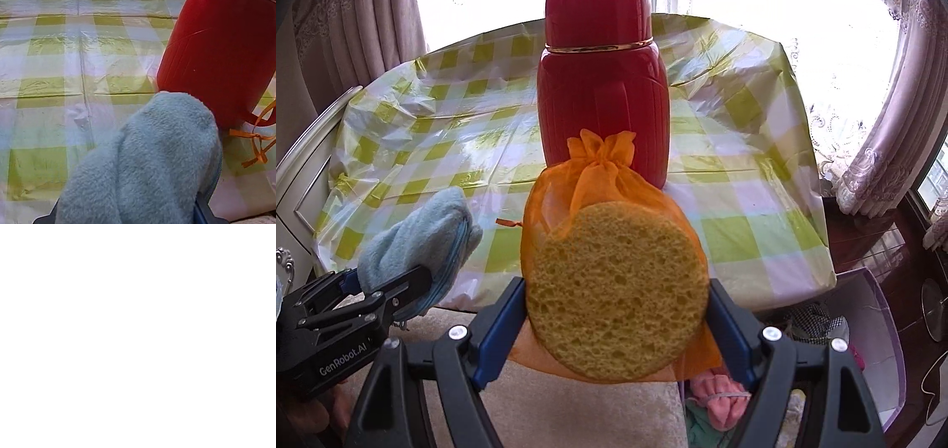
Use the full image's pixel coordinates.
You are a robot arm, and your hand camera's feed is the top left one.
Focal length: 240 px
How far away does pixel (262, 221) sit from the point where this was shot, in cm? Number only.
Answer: 20.1
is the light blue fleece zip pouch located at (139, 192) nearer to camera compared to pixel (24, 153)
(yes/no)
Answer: yes
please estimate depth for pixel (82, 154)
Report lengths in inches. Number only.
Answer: 8.8
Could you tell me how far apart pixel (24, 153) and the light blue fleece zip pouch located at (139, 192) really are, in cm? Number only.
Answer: 16.0
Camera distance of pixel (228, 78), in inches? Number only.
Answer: 9.1
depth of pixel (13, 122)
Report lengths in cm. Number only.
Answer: 23.4
